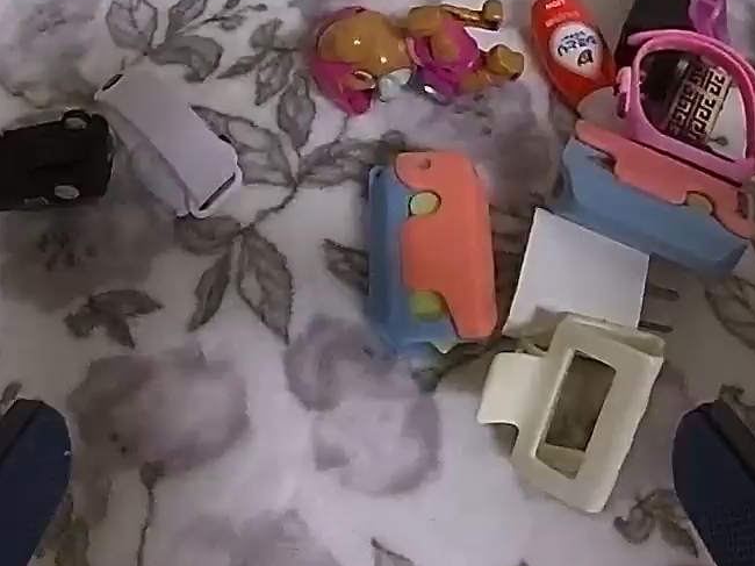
### Could a parallel gripper set to 30 mm close around the orange-and-blue toy @ [431, 230]? Write 1 for yes and 0 for no.
0

### From this vantage point, how far off is the orange-and-blue toy @ [431, 230]?
238 mm

### Length of the straight line joining the black toy car @ [57, 163] and the orange-and-blue toy @ [431, 230]?
142 mm

